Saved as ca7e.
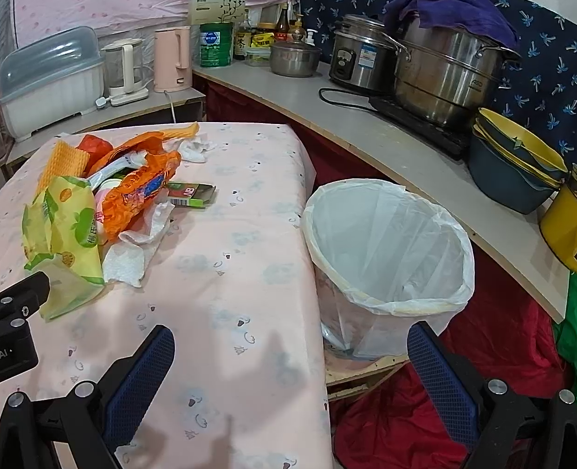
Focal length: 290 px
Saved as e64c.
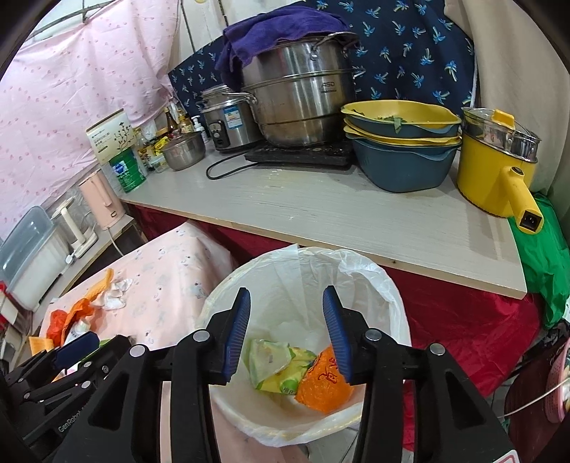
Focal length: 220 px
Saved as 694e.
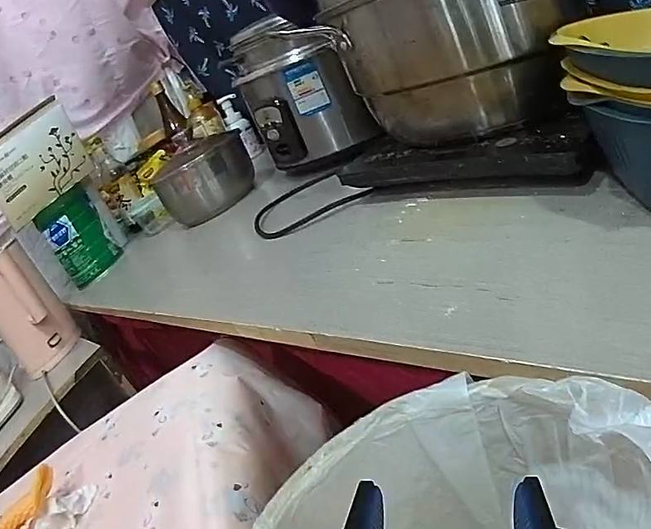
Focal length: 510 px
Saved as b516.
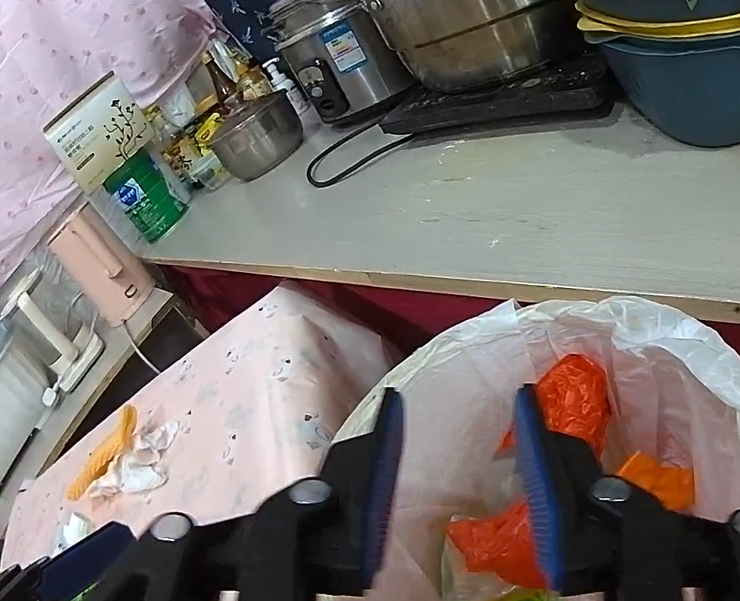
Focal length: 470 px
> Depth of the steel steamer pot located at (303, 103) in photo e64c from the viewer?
40.8 cm
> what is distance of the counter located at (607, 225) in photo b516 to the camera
28.0 cm
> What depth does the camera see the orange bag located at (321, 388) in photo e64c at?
31.0 cm
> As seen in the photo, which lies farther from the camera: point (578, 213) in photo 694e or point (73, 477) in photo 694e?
point (73, 477) in photo 694e
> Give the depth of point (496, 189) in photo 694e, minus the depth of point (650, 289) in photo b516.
25.3 cm
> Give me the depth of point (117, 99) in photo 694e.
122.1 cm
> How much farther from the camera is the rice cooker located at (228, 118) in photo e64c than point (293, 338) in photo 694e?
21.5 cm
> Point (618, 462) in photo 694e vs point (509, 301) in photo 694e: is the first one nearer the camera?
yes
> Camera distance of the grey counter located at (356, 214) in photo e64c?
33.7 cm
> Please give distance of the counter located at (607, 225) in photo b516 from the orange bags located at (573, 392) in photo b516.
11.5 cm
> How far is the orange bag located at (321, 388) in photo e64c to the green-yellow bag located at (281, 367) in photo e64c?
8.3 cm
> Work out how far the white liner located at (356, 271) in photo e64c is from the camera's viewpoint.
26.2 cm
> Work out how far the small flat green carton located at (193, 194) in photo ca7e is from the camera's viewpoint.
38.1 cm
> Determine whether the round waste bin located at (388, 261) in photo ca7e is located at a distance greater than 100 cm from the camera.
no
